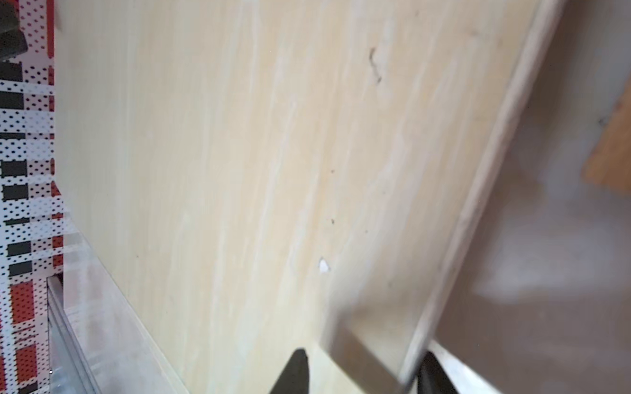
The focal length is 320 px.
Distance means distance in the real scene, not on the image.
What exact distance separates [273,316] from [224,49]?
0.329 ft

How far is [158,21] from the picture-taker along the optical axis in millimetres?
171

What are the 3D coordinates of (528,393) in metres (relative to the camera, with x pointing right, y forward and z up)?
(0.061, 0.086, -0.053)

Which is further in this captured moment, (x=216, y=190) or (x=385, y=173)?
(x=216, y=190)

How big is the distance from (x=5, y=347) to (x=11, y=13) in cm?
49.6

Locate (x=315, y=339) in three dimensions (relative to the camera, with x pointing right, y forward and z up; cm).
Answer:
(0.1, 10.9, -4.5)

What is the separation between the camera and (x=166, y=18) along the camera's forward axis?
0.164 meters

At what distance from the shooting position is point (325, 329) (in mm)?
105

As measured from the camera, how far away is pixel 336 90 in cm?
9.4

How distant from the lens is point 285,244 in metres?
0.118

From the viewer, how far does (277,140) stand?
11.6 centimetres

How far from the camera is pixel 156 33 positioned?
0.571 ft

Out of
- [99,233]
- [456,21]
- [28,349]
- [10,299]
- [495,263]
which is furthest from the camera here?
[28,349]

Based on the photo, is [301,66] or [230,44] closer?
[301,66]

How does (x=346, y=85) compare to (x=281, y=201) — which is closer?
(x=346, y=85)

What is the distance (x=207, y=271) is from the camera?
16.1 cm

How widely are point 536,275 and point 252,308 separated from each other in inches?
4.09

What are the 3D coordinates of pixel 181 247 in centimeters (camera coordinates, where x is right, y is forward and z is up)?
(-6.9, 17.8, -2.5)

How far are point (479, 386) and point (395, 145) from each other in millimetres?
76

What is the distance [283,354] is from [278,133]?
7.6cm

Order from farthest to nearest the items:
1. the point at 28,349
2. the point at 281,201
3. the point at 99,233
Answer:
the point at 28,349 > the point at 99,233 > the point at 281,201

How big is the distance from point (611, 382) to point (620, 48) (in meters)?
0.076

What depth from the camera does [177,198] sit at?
176 millimetres
